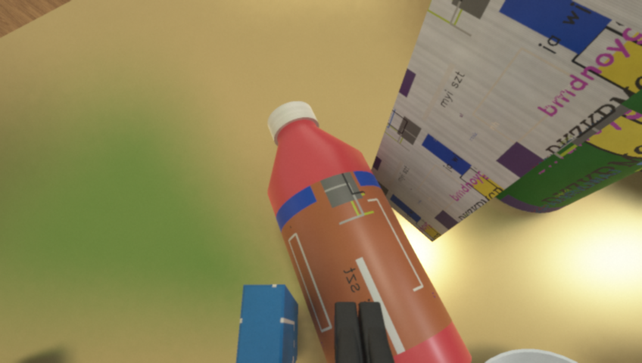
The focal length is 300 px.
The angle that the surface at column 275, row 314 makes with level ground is 0 deg.
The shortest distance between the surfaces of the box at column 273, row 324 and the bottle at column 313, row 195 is 4mm.
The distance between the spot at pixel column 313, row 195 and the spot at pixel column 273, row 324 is 63mm.
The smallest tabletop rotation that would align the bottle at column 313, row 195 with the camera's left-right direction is 68 deg.
